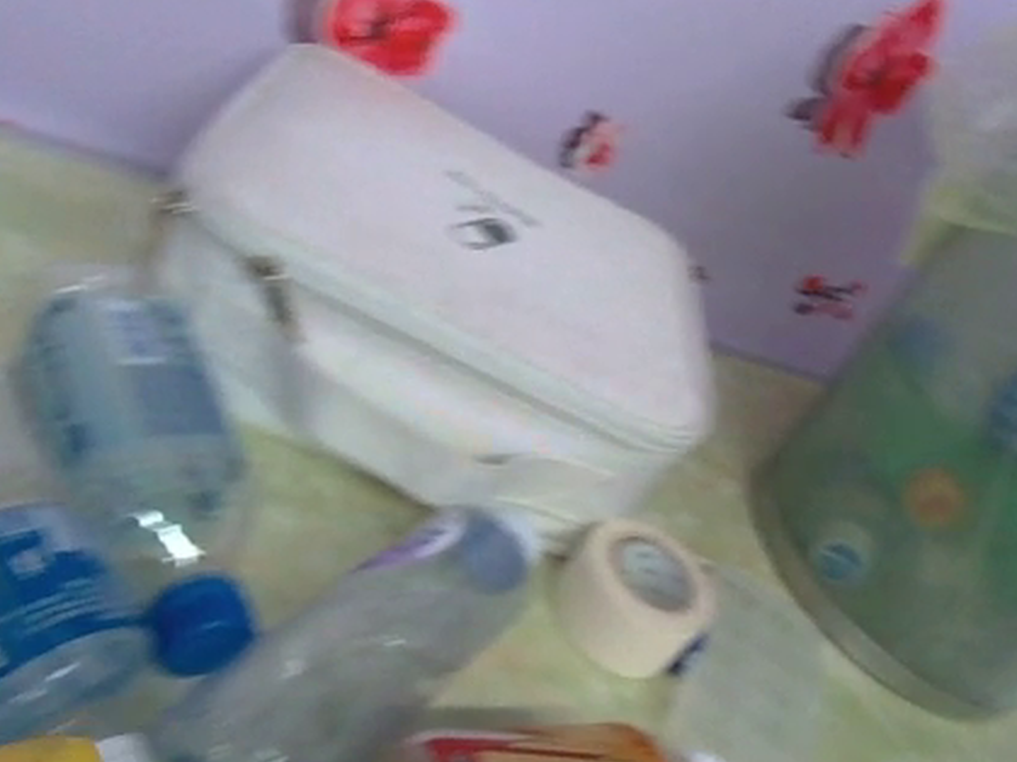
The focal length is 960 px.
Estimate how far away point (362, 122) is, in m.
0.47
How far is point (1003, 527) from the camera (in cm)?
46.8
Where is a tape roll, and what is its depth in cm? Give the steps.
Location: (632, 598)
Edge pixels: (577, 543), (684, 649)
Size in pixels = sqrt((684 - 577)**2 + (649 - 543)**2) = 151 px
True size ~ 6.7 cm
Depth = focal length * true size / size in pixels = 960 * 6.7 / 151 = 42.6 cm
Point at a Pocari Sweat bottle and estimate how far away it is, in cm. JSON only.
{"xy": [1, 627], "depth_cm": 24.1}
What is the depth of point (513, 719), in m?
0.38
